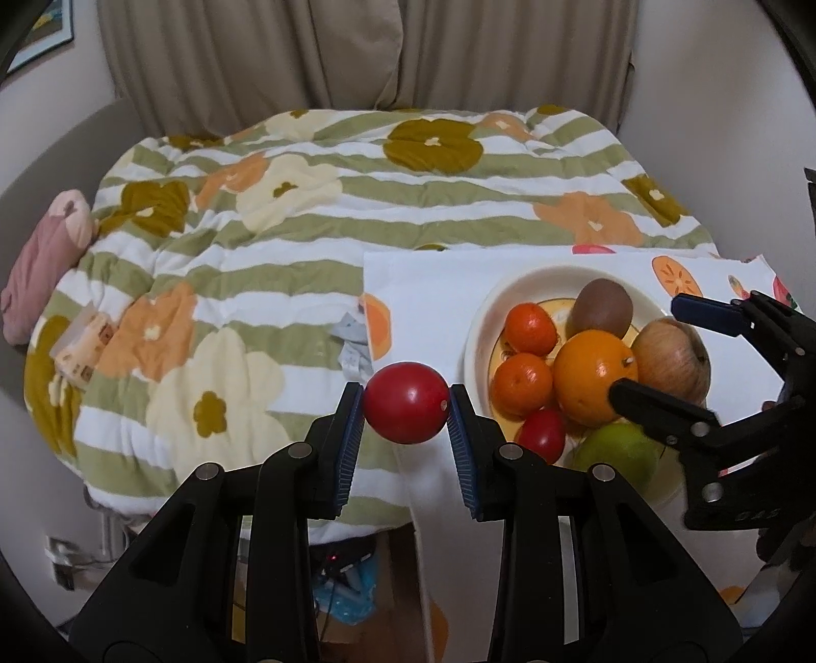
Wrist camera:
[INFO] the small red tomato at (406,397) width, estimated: 0.030 m.
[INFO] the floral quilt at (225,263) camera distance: 0.558 m.
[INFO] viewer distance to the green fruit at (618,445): 0.125 m.
